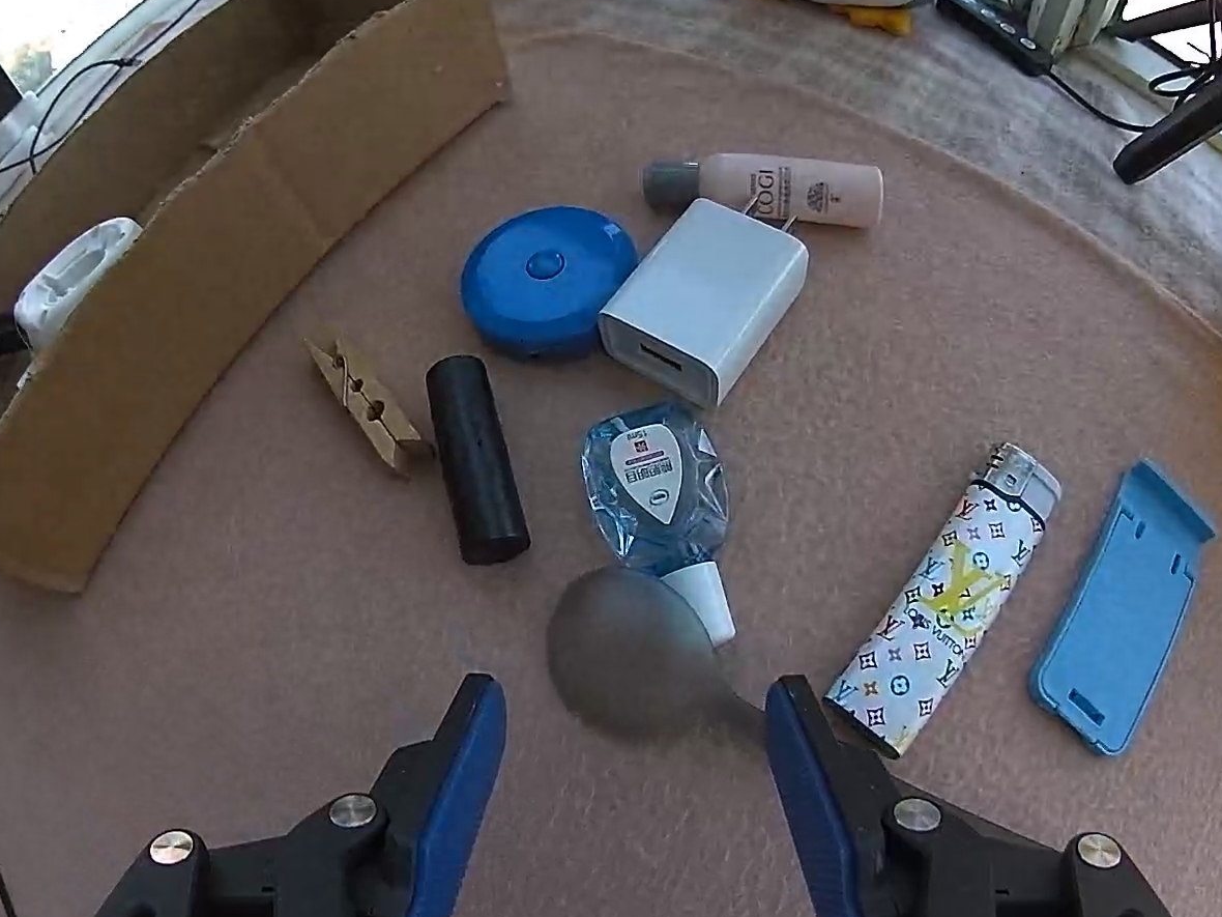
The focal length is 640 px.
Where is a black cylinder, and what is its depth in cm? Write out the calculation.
Position in the image: (471, 447)
Edge pixels: (441, 467), (507, 452)
Apparent span = √((507 − 441)² + (467 − 452)²) = 68 px
True span ≈ 1.6 cm
Distance = focal length × true span ÷ apparent span = 640 × 1.6 ÷ 68 = 15.1 cm
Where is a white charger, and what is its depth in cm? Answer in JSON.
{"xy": [713, 288], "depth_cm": 14.7}
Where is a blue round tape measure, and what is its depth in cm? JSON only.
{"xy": [540, 279], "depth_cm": 16.3}
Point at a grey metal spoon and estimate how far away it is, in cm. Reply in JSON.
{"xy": [632, 657], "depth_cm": 13.7}
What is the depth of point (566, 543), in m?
0.153
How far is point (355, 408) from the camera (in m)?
0.158
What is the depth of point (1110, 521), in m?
0.139
